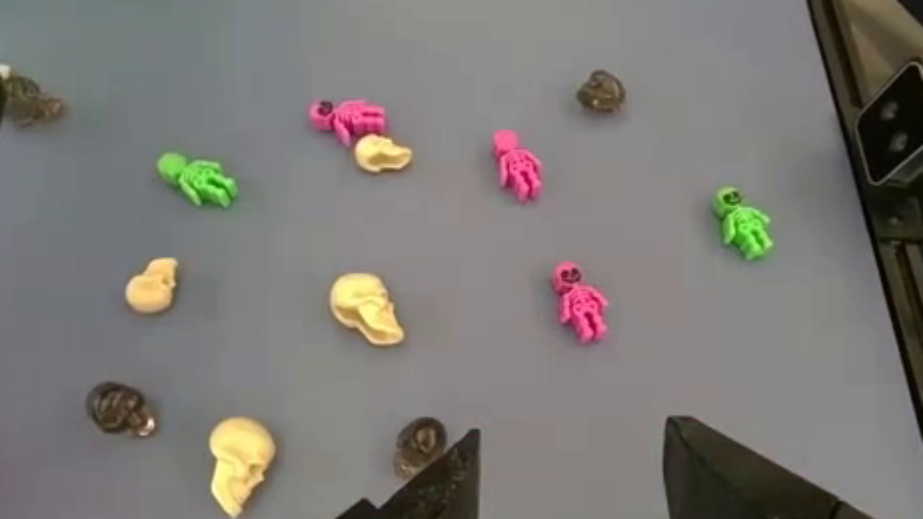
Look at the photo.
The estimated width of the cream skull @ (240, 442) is 22 mm.
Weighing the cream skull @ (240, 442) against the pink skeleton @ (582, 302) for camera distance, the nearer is the cream skull.
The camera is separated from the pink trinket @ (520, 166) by 292 mm.
